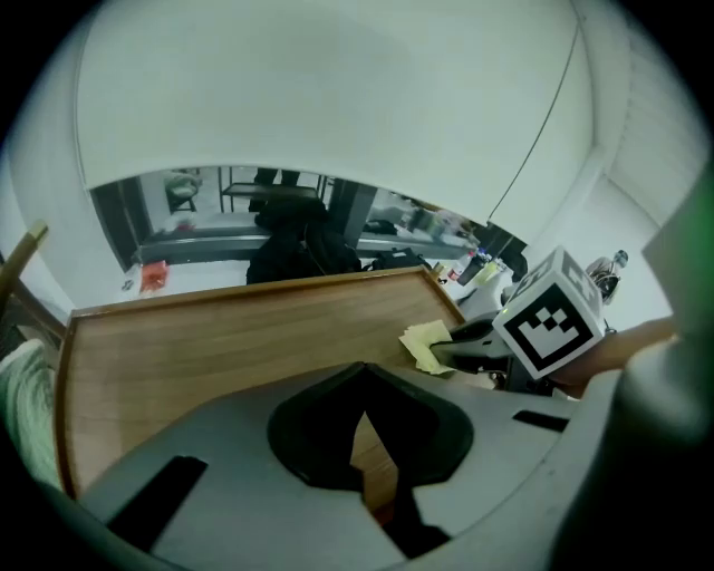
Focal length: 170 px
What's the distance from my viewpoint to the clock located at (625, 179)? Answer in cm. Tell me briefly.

I can't tell, because I don't see any clock.

Give a pixel on any cloth, and its distance along the optical axis in cm.

(427, 344), 22.0 centimetres

depth check: point (374, 287) beyond point (373, 136)? Answer yes or no.

No

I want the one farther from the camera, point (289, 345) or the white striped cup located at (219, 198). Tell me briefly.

This photo doesn't show any white striped cup.

